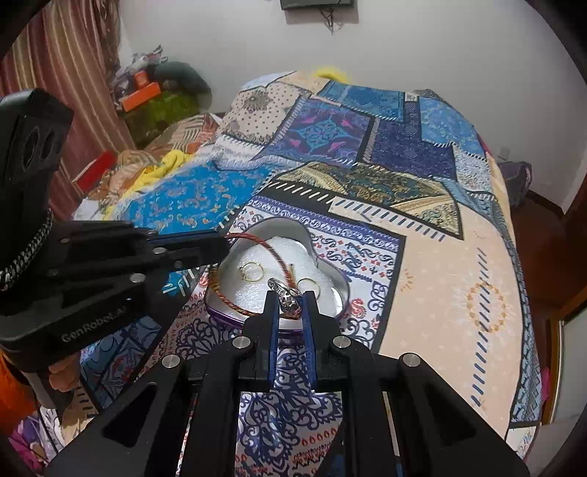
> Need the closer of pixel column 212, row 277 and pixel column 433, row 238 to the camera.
pixel column 212, row 277
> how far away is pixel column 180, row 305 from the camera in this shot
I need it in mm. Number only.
190
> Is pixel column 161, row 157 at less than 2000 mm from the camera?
yes
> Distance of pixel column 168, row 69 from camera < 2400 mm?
yes
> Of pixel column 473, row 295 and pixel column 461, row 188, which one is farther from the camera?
pixel column 461, row 188
